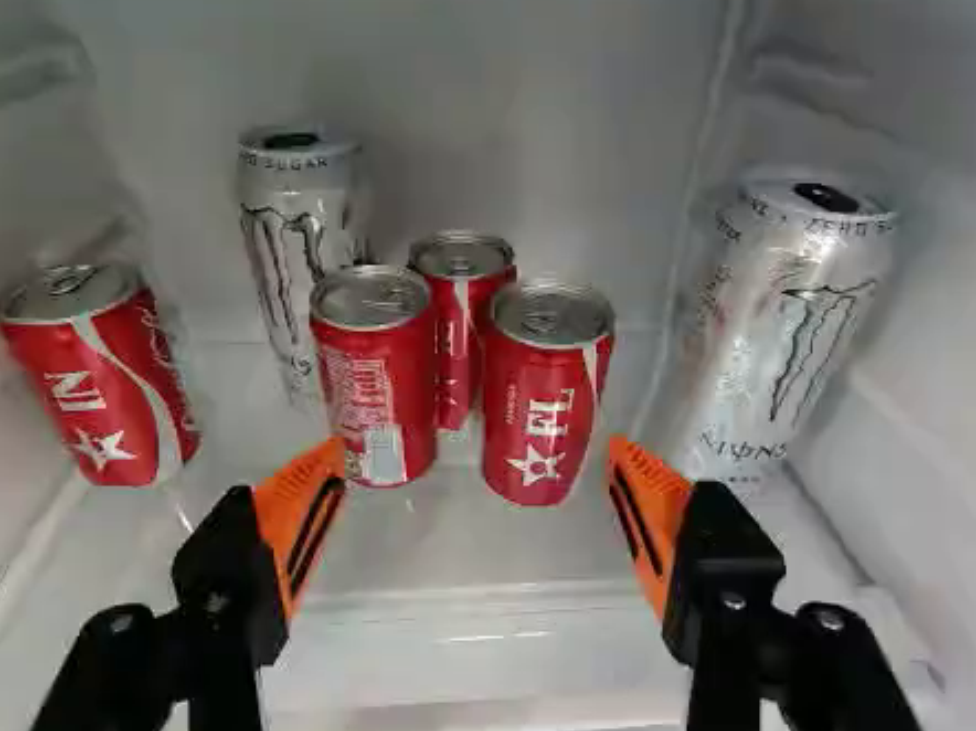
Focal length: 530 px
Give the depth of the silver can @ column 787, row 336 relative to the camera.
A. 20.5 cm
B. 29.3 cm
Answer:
A. 20.5 cm
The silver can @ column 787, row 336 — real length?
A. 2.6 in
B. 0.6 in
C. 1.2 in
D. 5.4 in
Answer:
D. 5.4 in
